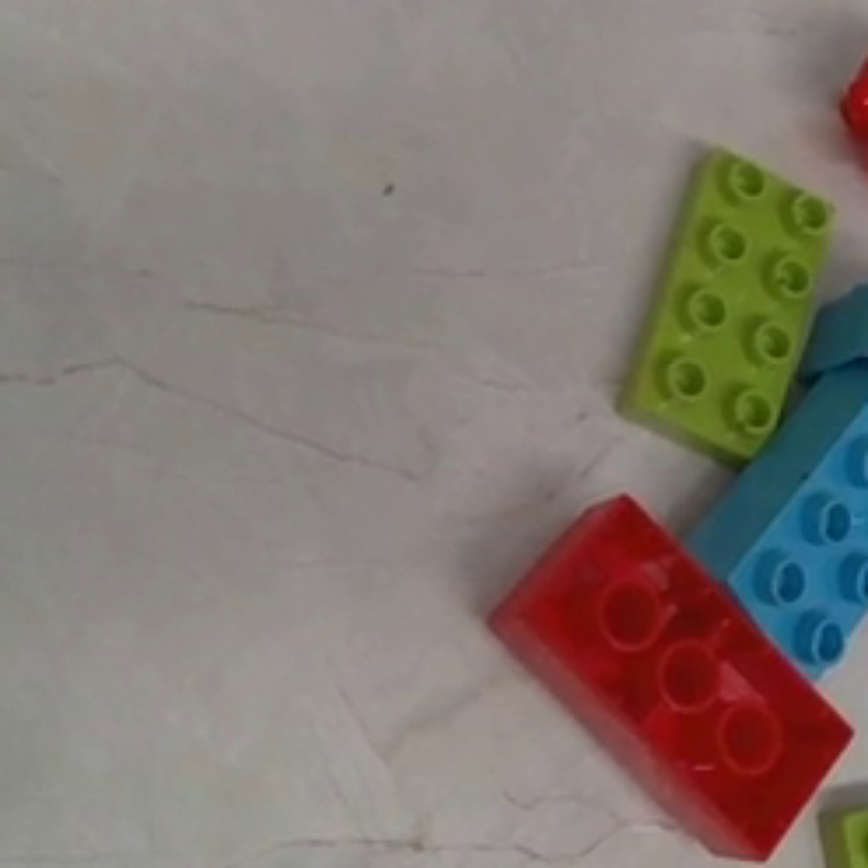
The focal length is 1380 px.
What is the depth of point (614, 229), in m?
0.295
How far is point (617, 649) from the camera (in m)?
0.248
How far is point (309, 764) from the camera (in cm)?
24.4
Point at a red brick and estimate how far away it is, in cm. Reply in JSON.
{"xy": [673, 677], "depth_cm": 25.3}
